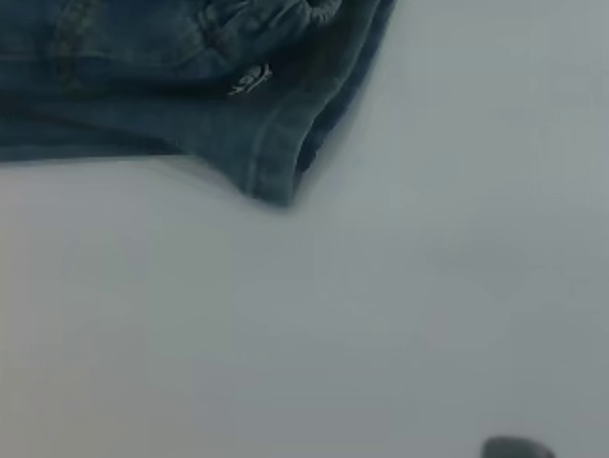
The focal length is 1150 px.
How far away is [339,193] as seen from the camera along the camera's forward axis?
0.48 m

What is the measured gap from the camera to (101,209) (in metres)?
0.50

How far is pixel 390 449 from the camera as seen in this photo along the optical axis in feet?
1.38

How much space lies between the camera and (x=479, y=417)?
16.57 inches

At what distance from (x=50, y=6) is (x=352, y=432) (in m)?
0.24

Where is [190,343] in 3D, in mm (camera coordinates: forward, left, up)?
(457, 45, -45)

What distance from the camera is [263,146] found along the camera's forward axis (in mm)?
482

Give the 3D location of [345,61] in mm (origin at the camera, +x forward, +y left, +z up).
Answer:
(496, -18, 73)

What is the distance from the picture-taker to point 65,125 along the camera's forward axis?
51.6 centimetres

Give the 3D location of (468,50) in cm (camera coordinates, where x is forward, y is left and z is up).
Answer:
(51.0, -7.3, 8.0)

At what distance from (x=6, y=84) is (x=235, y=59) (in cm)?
10.4

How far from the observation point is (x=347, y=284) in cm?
45.8

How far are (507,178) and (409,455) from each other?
0.409 feet

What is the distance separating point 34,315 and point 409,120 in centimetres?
17.5

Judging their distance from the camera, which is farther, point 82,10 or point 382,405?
point 82,10

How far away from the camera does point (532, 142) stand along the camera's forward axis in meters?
0.48

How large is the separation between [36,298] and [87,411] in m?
0.06

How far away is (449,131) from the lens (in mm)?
488

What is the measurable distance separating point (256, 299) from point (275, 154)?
2.45 inches
